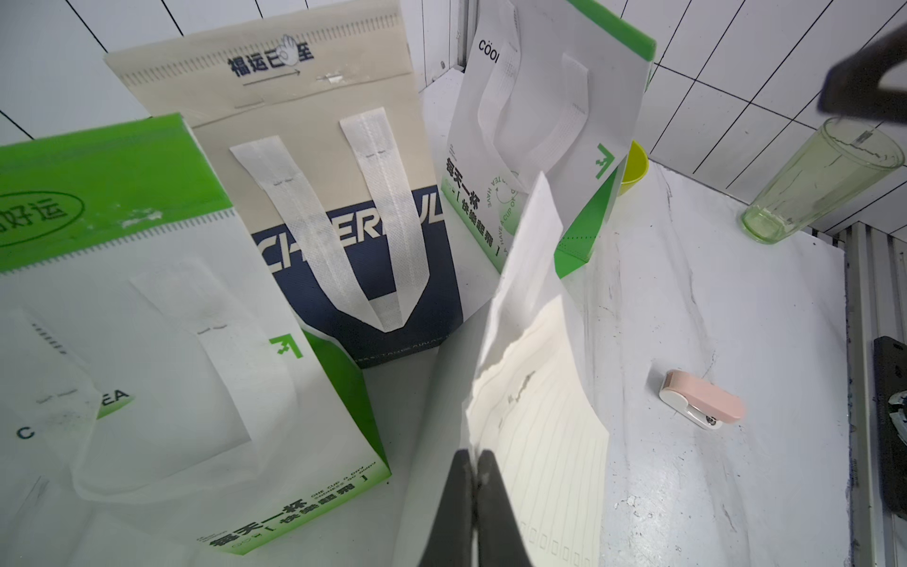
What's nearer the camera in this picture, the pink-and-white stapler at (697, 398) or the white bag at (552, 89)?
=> The white bag
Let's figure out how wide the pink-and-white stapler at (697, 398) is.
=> 1.7 in
